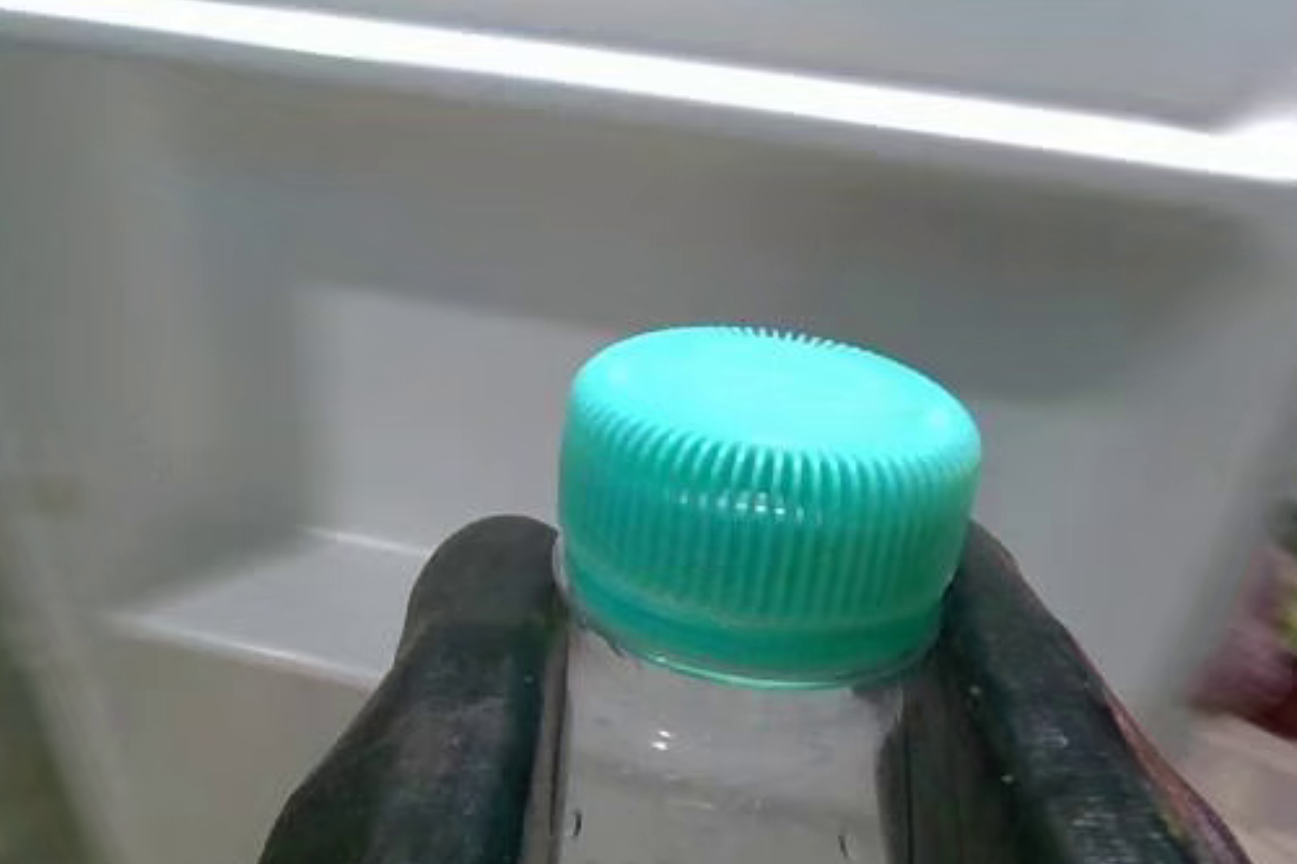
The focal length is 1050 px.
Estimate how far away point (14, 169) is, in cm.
29.7
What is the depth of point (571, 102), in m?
0.24
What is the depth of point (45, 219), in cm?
31.2
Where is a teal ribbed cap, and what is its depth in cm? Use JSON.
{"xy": [761, 502], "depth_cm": 6.7}
